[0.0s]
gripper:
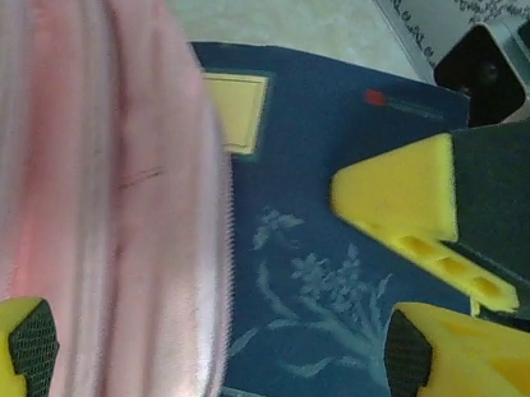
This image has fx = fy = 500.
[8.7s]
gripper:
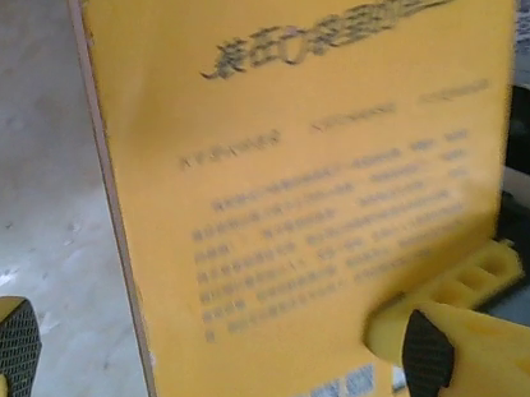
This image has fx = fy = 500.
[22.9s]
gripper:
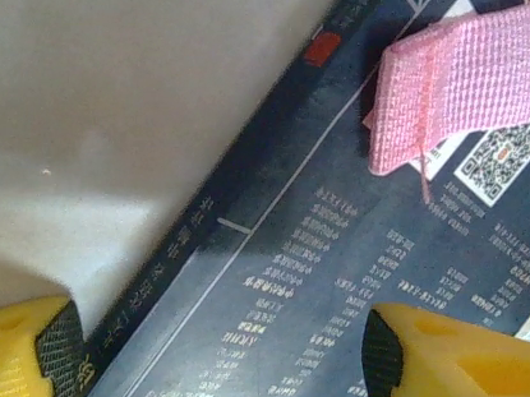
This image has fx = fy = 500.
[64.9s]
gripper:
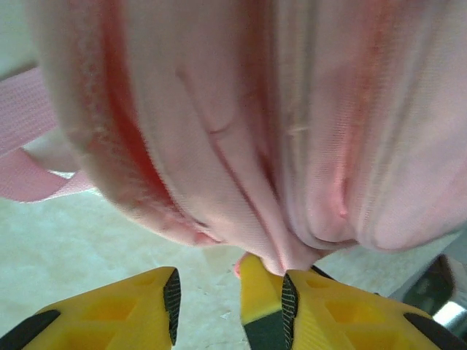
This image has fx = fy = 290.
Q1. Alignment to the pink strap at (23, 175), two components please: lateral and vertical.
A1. Left by 0.097m and up by 0.015m

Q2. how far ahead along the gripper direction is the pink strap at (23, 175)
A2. 0.049m

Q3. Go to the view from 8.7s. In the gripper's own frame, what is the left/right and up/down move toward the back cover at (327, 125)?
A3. Right by 0.032m and up by 0.011m

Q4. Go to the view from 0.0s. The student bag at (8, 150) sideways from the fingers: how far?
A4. Left by 0.066m

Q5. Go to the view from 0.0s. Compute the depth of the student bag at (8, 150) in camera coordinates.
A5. 0.155m

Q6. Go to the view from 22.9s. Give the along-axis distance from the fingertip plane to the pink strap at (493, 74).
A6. 0.027m

